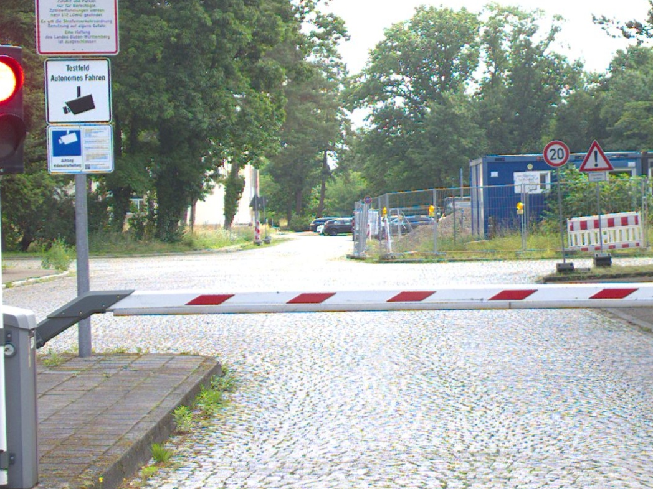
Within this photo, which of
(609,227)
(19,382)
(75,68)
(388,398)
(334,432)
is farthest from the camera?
(609,227)

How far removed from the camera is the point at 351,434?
1444 cm

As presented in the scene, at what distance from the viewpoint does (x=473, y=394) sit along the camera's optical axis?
17800 millimetres

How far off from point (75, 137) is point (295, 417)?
498 centimetres

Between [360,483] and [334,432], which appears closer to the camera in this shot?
[360,483]

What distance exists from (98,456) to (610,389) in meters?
7.71

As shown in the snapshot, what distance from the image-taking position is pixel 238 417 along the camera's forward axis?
611 inches

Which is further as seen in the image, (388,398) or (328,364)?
(328,364)

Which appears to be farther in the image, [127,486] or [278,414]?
[278,414]

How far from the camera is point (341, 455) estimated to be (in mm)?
13073

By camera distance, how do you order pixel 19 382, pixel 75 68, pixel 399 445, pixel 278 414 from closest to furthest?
pixel 19 382, pixel 399 445, pixel 278 414, pixel 75 68

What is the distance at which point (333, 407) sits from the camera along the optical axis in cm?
1640

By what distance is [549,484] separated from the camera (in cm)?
1164

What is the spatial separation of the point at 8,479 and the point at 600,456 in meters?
4.23

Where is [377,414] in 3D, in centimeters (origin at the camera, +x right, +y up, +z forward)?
(38, -126, 1592)

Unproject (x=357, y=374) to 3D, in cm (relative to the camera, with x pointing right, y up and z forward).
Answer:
(29, -118, 1959)

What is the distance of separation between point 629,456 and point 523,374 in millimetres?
7103

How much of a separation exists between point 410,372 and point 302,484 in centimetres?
841

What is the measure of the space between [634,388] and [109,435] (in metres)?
7.04

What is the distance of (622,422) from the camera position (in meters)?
15.5

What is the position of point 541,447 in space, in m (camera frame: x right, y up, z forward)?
(1.35, -1.27, 13.38)

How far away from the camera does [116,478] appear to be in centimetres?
1092

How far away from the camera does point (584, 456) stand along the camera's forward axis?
1299 centimetres
